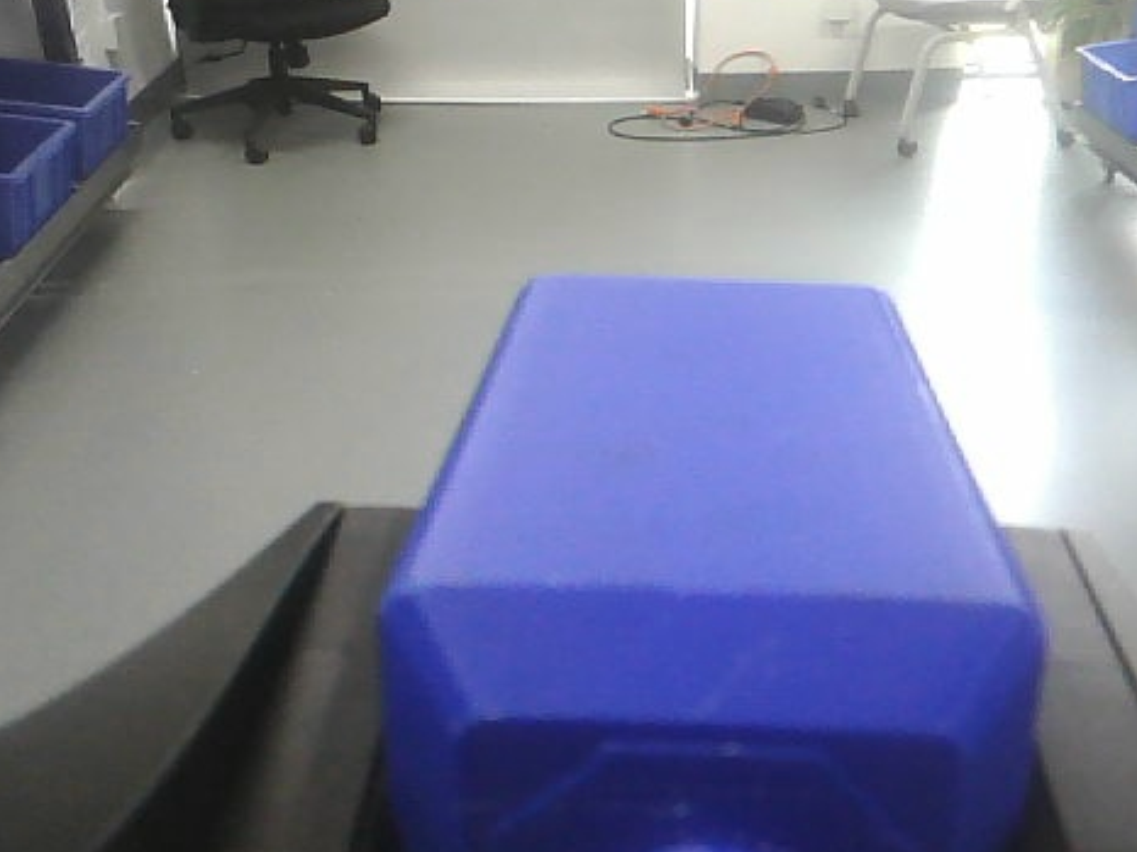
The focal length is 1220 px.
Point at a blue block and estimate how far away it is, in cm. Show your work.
Pixel: (711, 635)
Edges: (381, 628), (1040, 628)
Size in pixels = 1040 - 381 = 659 px
Real size ≈ 4.2 cm
Depth = focal length · real size / size in pixels = 1220 · 4.2 / 659 = 7.8 cm
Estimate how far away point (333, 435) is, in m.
2.107
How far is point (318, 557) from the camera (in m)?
0.102
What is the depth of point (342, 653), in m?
0.094
